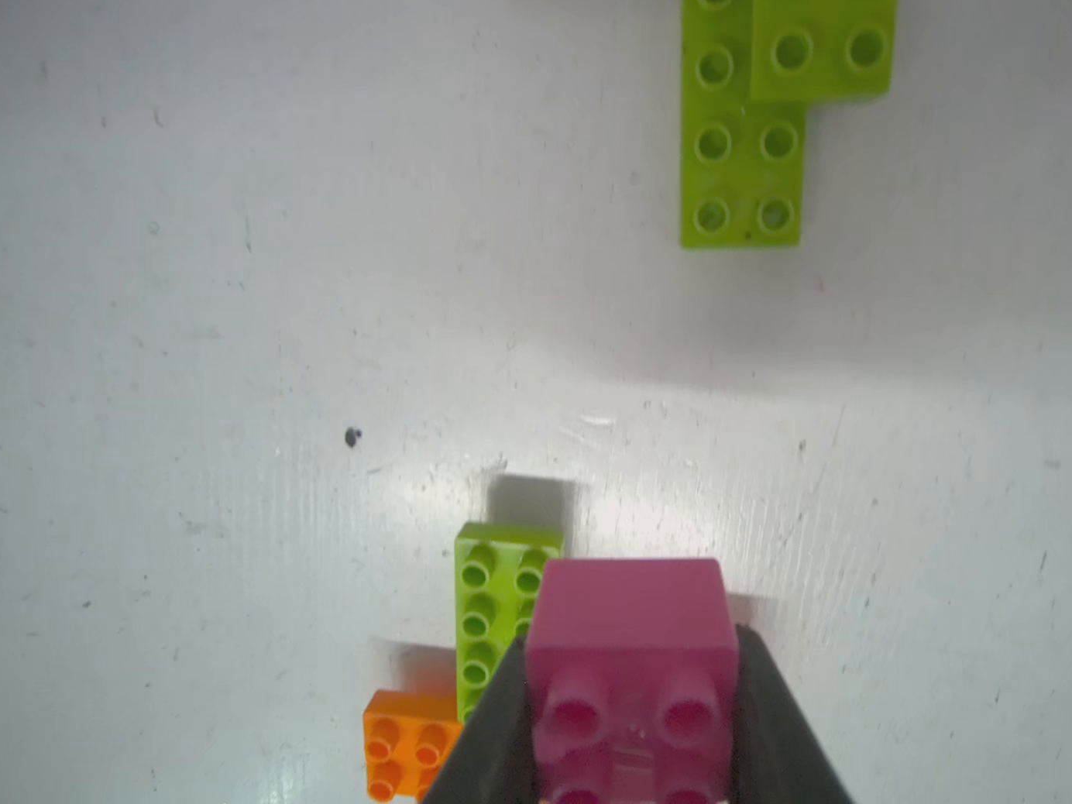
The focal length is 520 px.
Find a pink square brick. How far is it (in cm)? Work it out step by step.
Location: (630, 647)
Endpoints: (527, 681), (736, 681)
Size in the image = 736 − 527 = 209 px
Physical size ≈ 3.1 cm
Distance = focal length × physical size / size in the image = 520 × 3.1 / 209 = 7.7 cm
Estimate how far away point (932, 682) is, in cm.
17.7
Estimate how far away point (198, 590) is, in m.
0.186
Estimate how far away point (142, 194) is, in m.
0.155
